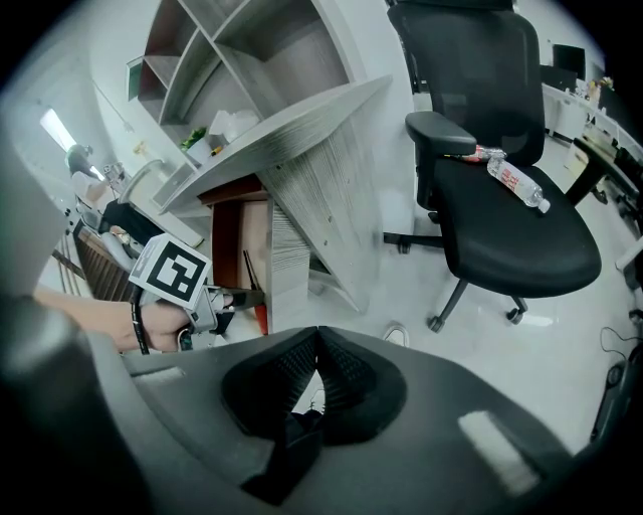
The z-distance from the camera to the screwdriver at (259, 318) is 0.260 m.
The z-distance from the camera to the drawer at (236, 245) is 0.308 m.
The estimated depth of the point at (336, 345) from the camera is 0.083 m.
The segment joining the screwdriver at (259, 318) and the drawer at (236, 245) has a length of 0.160 m.
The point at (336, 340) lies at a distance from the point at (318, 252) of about 0.160 m.
